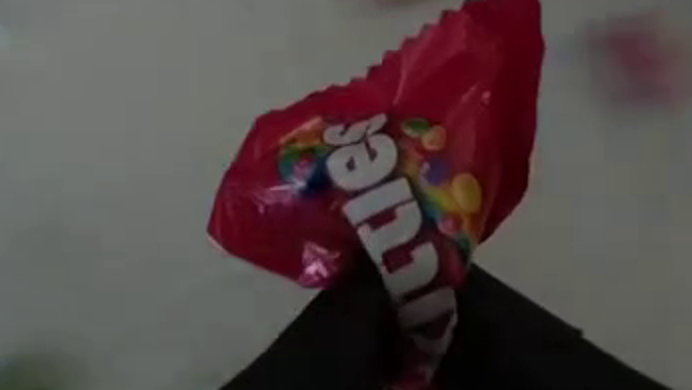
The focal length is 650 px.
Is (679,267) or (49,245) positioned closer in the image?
(679,267)

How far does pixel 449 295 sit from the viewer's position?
0.087 meters

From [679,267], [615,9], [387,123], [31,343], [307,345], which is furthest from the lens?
[31,343]

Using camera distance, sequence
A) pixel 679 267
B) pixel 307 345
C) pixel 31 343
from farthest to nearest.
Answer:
pixel 31 343, pixel 679 267, pixel 307 345

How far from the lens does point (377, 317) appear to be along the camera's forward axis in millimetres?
83

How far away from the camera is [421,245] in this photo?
0.288 ft

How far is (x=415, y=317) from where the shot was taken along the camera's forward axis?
0.089 m

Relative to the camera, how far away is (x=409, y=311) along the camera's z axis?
0.291ft

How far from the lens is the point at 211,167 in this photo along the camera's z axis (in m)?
0.283

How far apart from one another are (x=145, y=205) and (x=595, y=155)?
189 millimetres

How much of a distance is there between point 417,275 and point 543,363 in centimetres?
2.3

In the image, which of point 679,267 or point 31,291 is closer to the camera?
point 679,267

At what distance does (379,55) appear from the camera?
0.907 ft

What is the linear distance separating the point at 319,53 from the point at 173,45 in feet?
0.237

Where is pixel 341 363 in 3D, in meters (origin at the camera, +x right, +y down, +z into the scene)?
(-0.001, 0.017, 0.068)

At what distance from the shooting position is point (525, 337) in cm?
7.5

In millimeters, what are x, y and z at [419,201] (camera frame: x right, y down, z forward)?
(10, 1, 89)

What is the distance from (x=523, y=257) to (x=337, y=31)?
0.125 meters

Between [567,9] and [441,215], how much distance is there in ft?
0.673

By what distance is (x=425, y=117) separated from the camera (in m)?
0.093

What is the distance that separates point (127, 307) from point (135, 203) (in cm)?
4.5

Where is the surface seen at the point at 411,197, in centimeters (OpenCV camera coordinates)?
(0.9, 0.0, 8.9)
